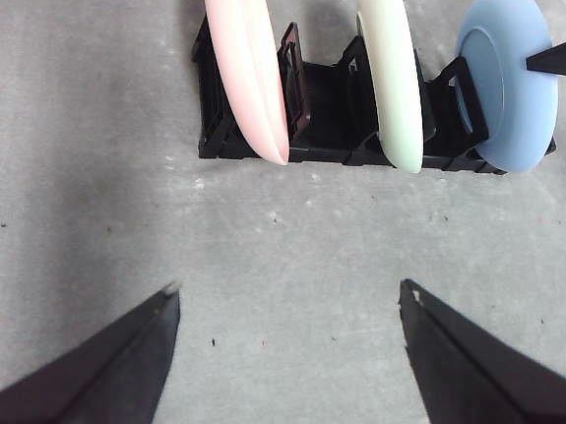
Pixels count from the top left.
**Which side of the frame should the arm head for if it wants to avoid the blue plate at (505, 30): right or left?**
left

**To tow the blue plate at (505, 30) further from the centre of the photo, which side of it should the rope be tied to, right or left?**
right

